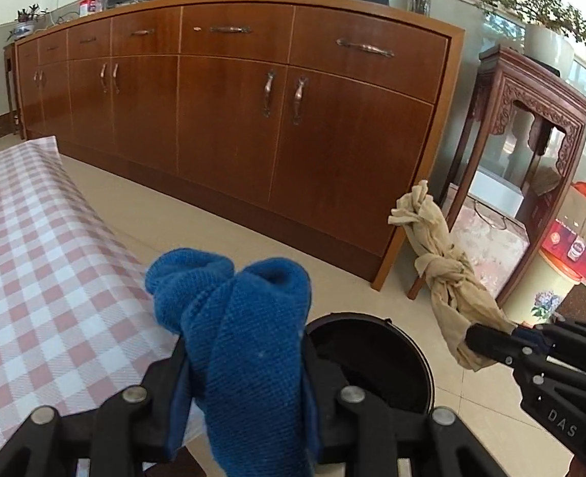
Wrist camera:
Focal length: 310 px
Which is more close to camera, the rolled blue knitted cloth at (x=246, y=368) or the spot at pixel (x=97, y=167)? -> rolled blue knitted cloth at (x=246, y=368)
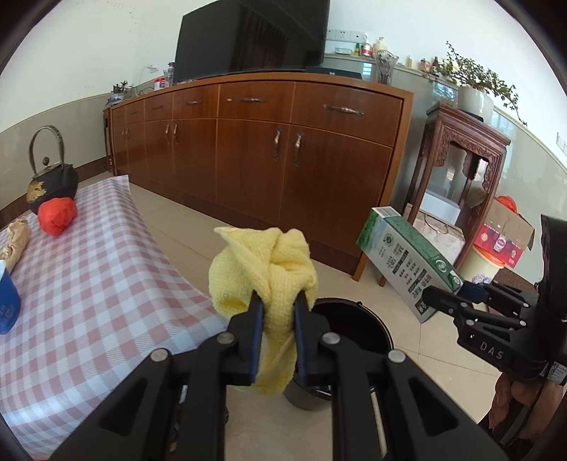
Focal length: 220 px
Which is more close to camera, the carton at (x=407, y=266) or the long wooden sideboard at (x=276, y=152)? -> carton
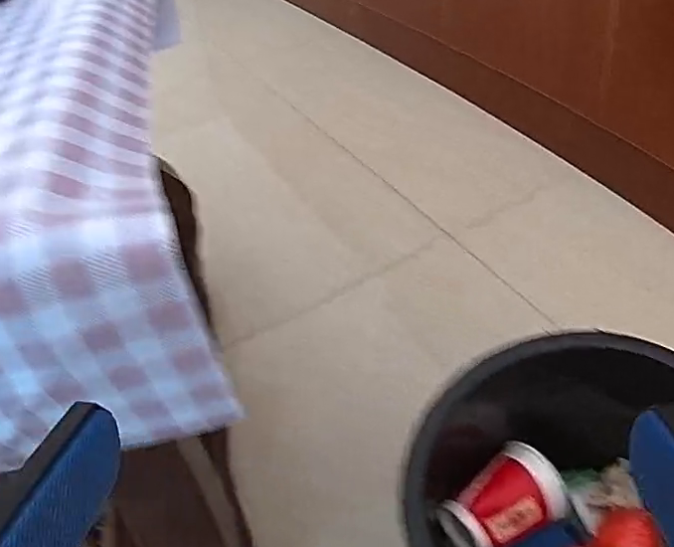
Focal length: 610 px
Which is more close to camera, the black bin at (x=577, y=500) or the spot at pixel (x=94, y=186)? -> spot at pixel (x=94, y=186)
